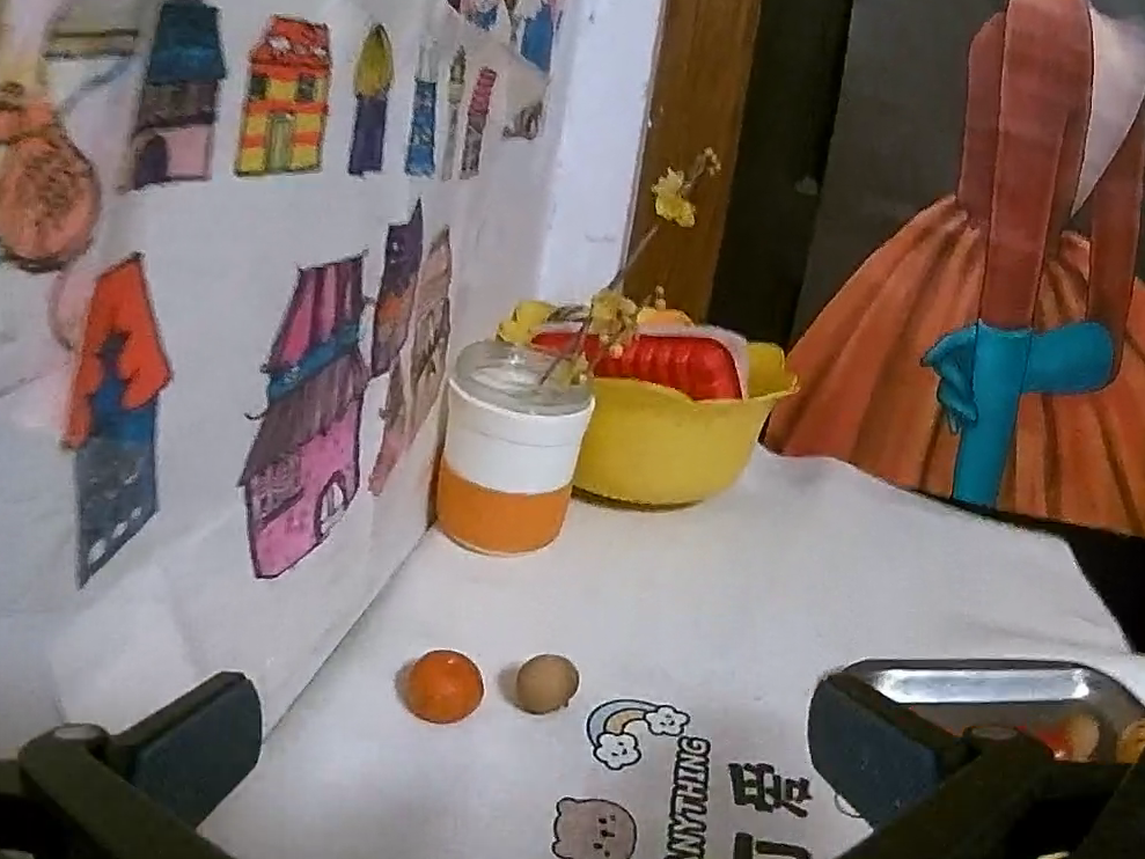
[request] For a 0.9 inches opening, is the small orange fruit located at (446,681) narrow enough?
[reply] no
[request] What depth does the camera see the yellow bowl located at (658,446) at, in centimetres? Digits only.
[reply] 53.6
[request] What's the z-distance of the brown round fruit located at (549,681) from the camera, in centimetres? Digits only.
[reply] 36.4
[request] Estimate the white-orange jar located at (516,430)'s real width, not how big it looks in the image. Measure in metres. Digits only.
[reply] 0.074
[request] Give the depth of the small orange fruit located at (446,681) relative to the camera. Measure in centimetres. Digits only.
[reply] 34.9
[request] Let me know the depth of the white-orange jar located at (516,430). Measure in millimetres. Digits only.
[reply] 461
